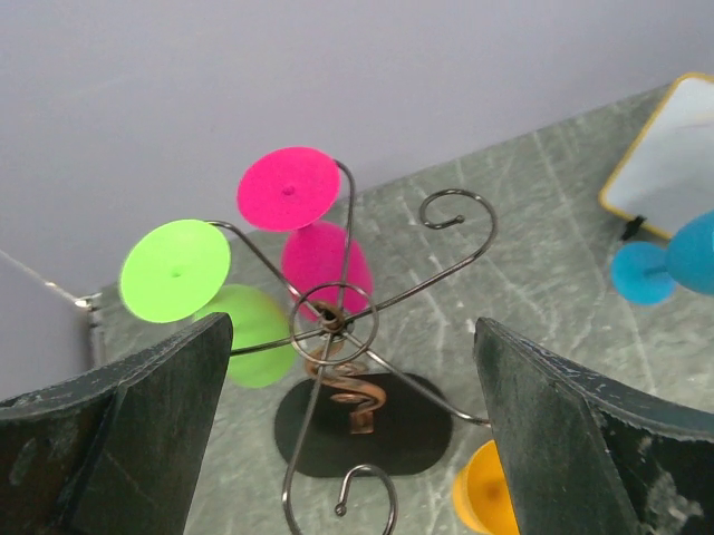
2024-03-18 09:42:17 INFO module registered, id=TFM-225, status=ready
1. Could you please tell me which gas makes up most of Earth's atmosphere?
Nitrogen makes up most of Earth's atmosphere.
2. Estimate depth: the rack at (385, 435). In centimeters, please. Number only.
52.2
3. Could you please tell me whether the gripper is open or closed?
The gripper is open.
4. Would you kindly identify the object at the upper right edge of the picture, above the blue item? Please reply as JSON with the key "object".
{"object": "small whiteboard with a yellow frame"}
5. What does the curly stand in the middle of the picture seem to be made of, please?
It seems to be made of metal wire.
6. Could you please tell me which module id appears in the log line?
The module id is TFM-225.
